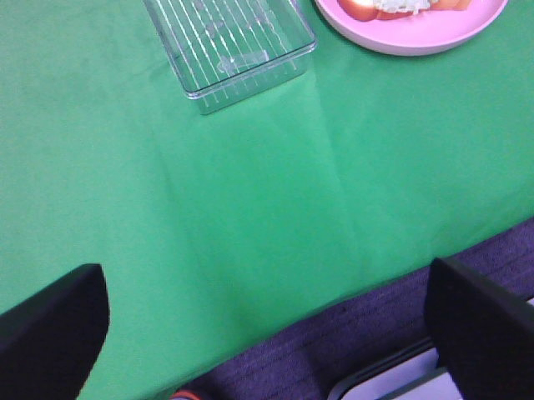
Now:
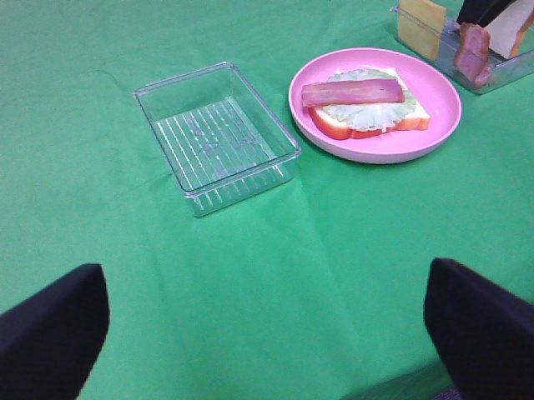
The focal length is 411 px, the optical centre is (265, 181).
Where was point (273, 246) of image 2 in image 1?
[281, 149]
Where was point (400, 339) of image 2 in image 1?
[399, 247]
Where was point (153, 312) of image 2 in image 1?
[163, 212]
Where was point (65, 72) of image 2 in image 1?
out of view
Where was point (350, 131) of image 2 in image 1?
[375, 11]
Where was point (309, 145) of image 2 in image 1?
[327, 28]
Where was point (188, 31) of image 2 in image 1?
out of view
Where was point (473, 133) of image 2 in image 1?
[518, 18]
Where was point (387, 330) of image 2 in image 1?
[388, 238]
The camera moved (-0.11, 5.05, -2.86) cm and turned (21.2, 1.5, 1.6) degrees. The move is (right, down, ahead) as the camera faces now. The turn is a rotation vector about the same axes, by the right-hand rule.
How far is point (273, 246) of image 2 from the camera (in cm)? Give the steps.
Match in image 1: (281, 149)
Lens distortion: small
Corrected for the turn = (281, 149) rotated by (-21.2, -1.5, -1.6) degrees = (272, 304)
Disparity in y = 304 - 246 = 58 px
Pixels from centre = 304 - 181 = 123 px
Depth = (focal length * move down - pixels from centre * move ahead) / disparity = (411 * 5.05 - 123 * (-2.86)) / 58 = (2075.55 - (-351.78)) / 58 = 2427.33 / 58 = 41.9 cm
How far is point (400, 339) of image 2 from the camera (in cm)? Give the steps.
Match in image 1: (399, 247)
Lens distortion: small
Corrected for the turn = (399, 247) rotated by (-21.2, -1.5, -1.6) degrees = (409, 415)
Disparity in y = 415 - 339 = 76 px
Pixels from centre = 415 - 181 = 234 px
Depth = (focal length * move down - pixels from centre * move ahead) / disparity = (411 * 5.05 - 234 * (-2.86)) / 76 = (2075.55 - (-669.24)) / 76 = 2744.79 / 76 = 36.1 cm
